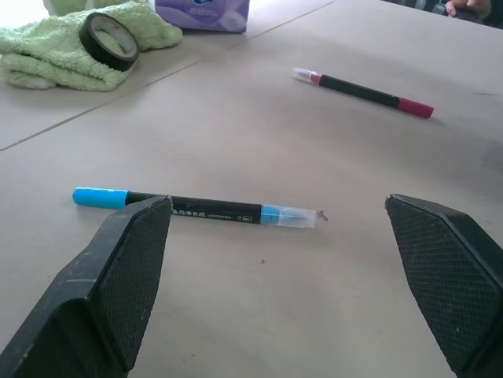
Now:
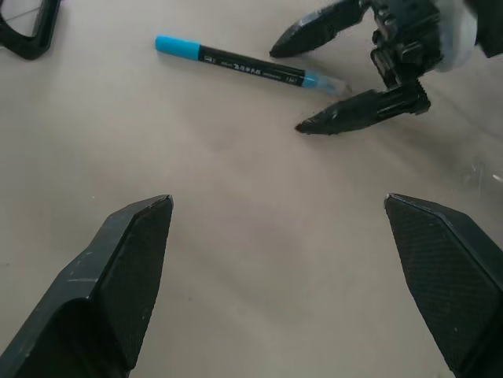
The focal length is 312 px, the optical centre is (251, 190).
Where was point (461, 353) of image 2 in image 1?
on the gripper
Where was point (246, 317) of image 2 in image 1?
out of view
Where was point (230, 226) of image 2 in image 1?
out of view
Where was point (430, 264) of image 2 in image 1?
on the gripper
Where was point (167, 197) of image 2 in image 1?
on the gripper
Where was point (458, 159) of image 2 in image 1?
hidden
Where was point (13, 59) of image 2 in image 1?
out of view
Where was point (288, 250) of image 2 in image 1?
out of view
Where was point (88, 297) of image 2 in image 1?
on the gripper
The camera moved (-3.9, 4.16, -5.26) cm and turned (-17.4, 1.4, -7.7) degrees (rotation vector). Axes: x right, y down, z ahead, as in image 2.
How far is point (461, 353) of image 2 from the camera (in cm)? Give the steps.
Same point in image 1: it moves with the camera, so can't triangulate
Depth by eye ≈ 6.5 cm
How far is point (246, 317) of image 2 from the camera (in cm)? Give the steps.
Same point in image 1: out of view, so can't triangulate
Depth by eye ≈ 14.7 cm
